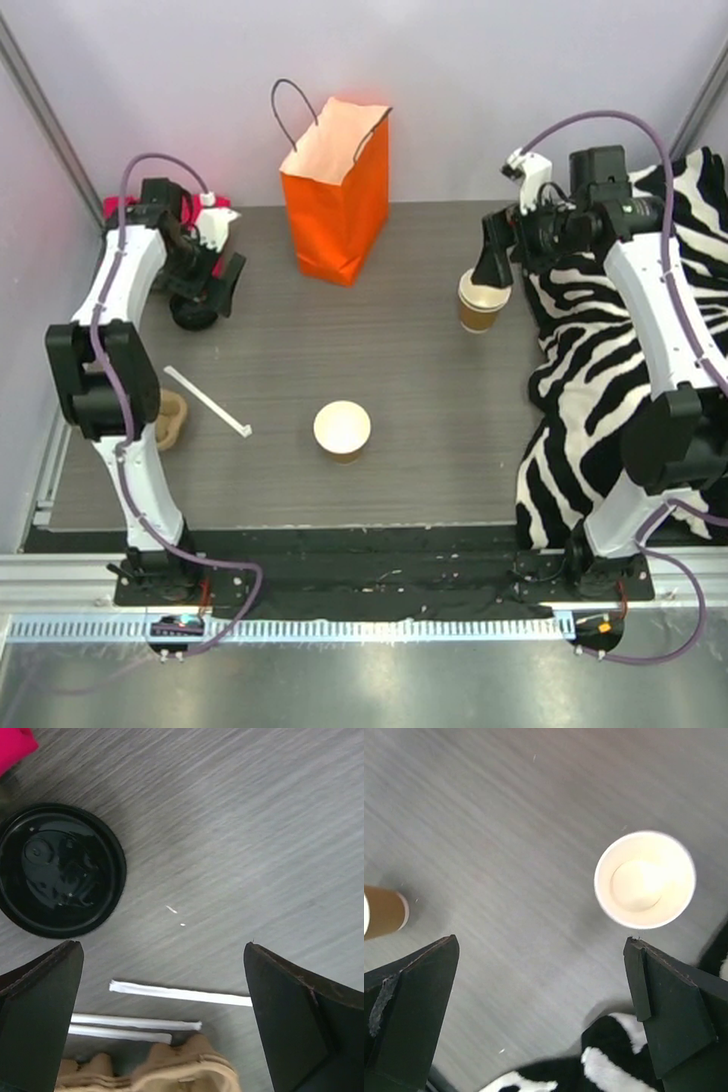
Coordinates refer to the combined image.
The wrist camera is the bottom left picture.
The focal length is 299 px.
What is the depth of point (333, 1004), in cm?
7.1
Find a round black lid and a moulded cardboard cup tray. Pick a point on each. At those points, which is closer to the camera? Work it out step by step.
Round black lid: at (57, 869), depth ≈ 20.9 cm
Moulded cardboard cup tray: at (154, 1073), depth ≈ 26.4 cm
Comparison: 20.9 < 26.4
Closer: round black lid
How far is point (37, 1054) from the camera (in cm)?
9.5
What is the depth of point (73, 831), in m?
0.202
